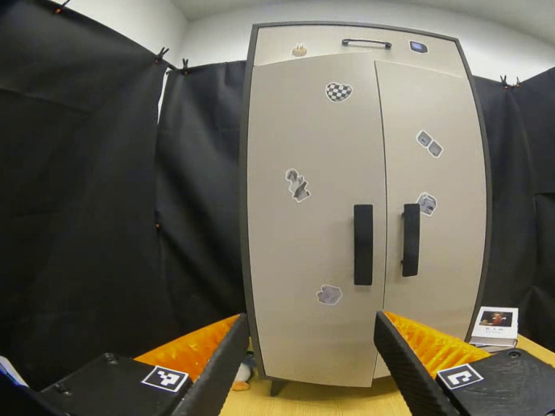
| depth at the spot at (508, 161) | 74 cm |
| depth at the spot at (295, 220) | 40 cm |
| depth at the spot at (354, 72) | 36 cm |
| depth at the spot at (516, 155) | 73 cm |
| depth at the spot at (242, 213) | 45 cm |
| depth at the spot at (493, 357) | 5 cm |
